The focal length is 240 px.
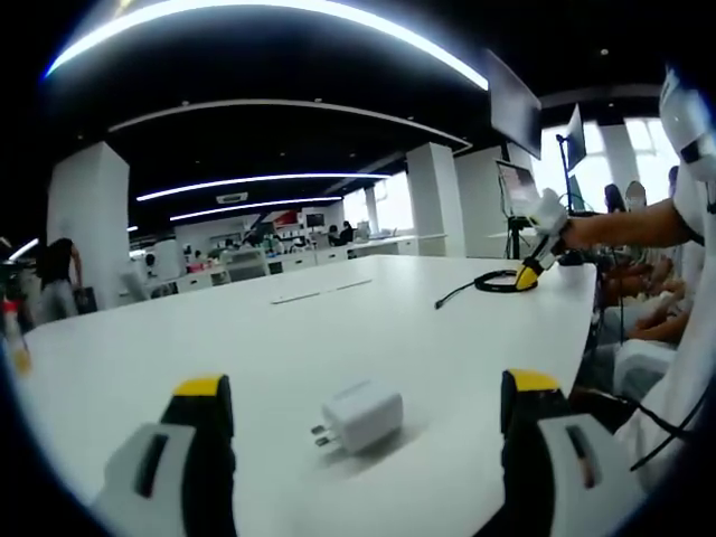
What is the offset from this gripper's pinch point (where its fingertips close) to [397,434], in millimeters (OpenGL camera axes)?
(28, -72, -15)

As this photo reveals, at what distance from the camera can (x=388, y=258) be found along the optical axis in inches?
47.03

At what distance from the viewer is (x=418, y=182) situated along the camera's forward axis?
4.76 meters

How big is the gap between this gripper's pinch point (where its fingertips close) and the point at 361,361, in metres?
0.14

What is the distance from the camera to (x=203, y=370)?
238mm

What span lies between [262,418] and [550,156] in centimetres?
512.6

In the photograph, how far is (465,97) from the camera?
8.837ft

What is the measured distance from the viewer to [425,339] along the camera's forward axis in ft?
0.95

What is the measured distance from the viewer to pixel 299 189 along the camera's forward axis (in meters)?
6.16

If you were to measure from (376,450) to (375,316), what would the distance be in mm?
281

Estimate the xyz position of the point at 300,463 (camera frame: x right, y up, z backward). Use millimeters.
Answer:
(-43, -134, -114)

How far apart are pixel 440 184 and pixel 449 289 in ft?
14.80

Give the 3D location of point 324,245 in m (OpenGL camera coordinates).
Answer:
(-0.634, 0.357, -3.860)

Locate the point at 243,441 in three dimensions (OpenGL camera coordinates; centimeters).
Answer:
(-9.6, -13.9, -13.1)

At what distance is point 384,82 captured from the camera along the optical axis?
2351 millimetres

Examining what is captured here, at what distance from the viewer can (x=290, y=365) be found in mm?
259

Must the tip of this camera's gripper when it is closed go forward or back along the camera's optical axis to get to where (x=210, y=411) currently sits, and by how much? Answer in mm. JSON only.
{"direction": "back", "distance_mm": 61}

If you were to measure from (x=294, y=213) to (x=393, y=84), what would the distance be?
4461mm

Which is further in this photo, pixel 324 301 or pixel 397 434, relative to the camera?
pixel 324 301

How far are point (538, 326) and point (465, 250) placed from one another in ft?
17.37

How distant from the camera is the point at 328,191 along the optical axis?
6.37 metres

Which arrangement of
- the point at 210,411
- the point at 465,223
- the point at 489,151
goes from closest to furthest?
the point at 210,411, the point at 489,151, the point at 465,223

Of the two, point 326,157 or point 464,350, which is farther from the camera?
point 326,157

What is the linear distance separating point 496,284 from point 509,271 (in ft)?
0.50

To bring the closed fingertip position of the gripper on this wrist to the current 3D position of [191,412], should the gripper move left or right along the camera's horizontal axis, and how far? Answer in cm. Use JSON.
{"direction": "left", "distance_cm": 6.2}

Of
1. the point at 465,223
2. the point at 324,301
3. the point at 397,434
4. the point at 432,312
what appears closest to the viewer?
the point at 397,434

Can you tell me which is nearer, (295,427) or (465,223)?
(295,427)
